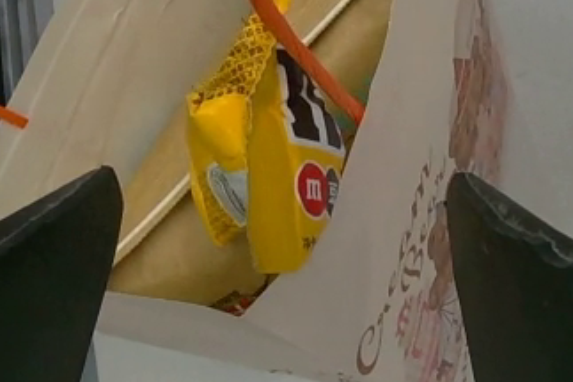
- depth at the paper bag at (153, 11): 0.28 m
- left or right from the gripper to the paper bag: left
